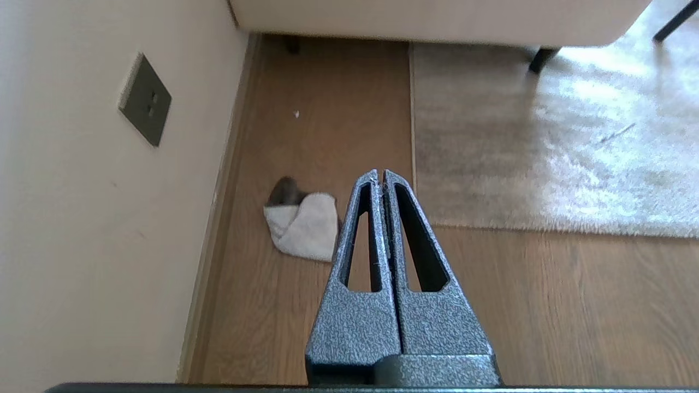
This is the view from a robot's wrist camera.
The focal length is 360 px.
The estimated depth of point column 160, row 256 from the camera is 51.4 cm.
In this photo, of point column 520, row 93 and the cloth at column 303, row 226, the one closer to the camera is the cloth at column 303, row 226.
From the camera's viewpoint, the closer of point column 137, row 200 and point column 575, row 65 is point column 137, row 200.
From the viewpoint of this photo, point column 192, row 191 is 60.7 cm away.
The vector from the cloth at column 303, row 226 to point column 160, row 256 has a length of 29.1 cm.
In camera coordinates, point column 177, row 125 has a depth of 53.7 cm.
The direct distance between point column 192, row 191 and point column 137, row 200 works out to 16.3 cm.
